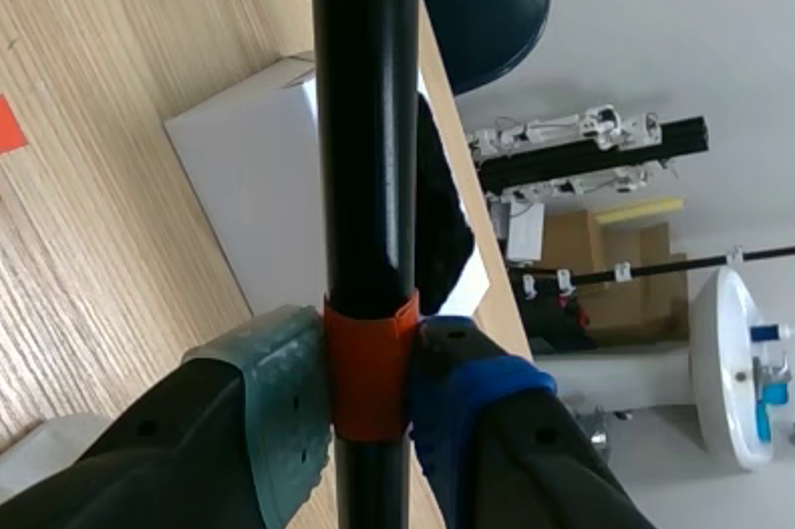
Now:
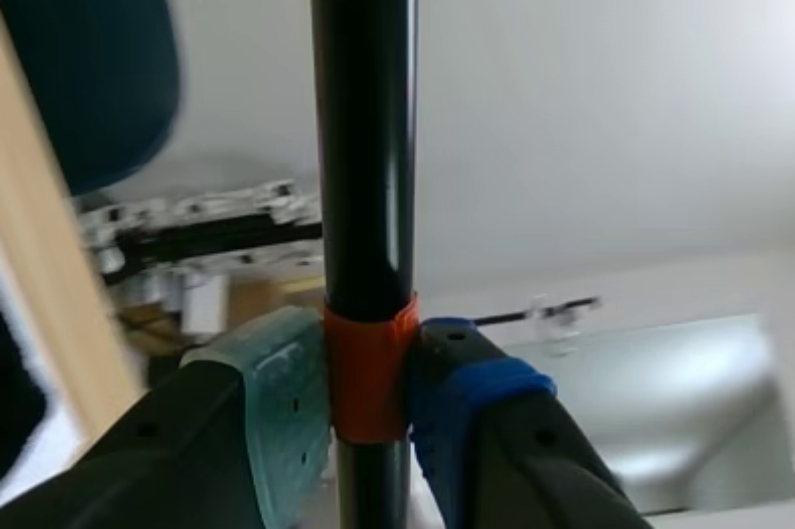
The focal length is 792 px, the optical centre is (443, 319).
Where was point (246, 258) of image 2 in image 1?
[566, 186]
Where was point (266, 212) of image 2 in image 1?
[592, 137]
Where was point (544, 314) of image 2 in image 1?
out of view
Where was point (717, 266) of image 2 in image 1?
out of view
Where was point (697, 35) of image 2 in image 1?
out of view
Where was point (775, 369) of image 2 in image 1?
out of view
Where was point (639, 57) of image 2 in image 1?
out of view
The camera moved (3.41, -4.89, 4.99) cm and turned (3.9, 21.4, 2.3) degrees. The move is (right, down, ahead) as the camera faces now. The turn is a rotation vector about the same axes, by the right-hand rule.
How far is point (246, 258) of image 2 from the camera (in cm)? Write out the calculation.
Same point in image 1: (566, 186)
Lens distortion: small
Without the rotation = (566, 186) rotated by (-3.9, -21.4, -2.3) degrees = (262, 241)
Shift in y = 241 - 258 = -17 px
Pixels from centre = 241 - 319 = -78 px
Depth = (focal length * move down - pixels from centre * move ahead) / shift = (792 * (-4.89) - (-78) * 4.99) / (-17) = (-3872.88 - (-389.22)) / (-17) = -3483.66 / (-17) = 204.9 cm
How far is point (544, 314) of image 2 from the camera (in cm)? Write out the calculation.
Same point in image 1: out of view, so can't triangulate
Depth by eye: about 194.6 cm
